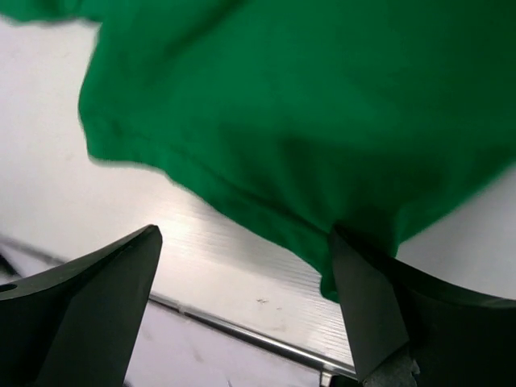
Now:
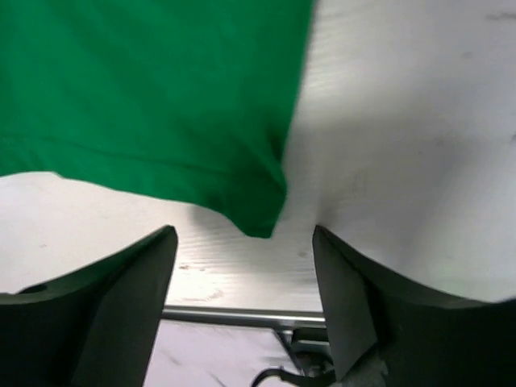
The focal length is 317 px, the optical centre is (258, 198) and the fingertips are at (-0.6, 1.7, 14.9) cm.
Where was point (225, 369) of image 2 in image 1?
[245, 379]
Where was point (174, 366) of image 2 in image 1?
[195, 361]
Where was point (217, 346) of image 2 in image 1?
[254, 364]
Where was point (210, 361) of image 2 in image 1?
[235, 370]
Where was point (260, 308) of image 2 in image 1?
[313, 351]
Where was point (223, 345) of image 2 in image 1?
[261, 366]
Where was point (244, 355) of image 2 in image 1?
[276, 378]
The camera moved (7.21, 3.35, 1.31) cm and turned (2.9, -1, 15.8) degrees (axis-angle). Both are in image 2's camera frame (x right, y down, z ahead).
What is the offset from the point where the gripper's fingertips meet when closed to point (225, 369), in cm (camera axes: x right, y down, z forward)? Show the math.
Match in image 1: (245, 379)
Lens distortion: small
With the camera's turn undone = (245, 379) rotated by (-2.9, 1, -15.8) degrees = (304, 397)
Parallax in x = 304 − 225 = 79 px
Pixels from centre = 304 − 258 = 46 px
Depth = (focal length × move right − pixels from centre × move ahead) ÷ parallax = (317 × 7.21 − 46 × 1.31) ÷ 79 = (2285.57 − 60.26) ÷ 79 = 2225.31 ÷ 79 = 28.2 cm
Right of the camera ≈ -3.0 cm
Down from the camera ≈ 15.4 cm
Offset = (right, down, depth) − fingertips = (-3.0, 15.4, 28.2) − (-0.6, 1.7, 14.9) = (-2.4, 13.7, 13.3) cm
Between the fingers? no
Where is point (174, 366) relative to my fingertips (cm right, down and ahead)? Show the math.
Match in image 1: (195, 361)
Lens distortion: small
With the camera's turn undone = (195, 361) rotated by (-2.9, 1, -15.8) degrees = (249, 392)
Parallax in x = 249 − 174 = 75 px
Pixels from centre = 249 − 258 = -9 px
Depth = (focal length × move right − pixels from centre × move ahead) ÷ parallax = (317 × 7.21 − (-9) × 1.31) ÷ 75 = (2285.57 − (-11.79)) ÷ 75 = 2297.36 ÷ 75 = 30.6 cm
Right of the camera ≈ -8.2 cm
Down from the camera ≈ 16.4 cm
Offset = (right, down, depth) − fingertips = (-8.2, 16.4, 30.6) − (-0.6, 1.7, 14.9) = (-7.6, 14.7, 15.7) cm
Between the fingers? no
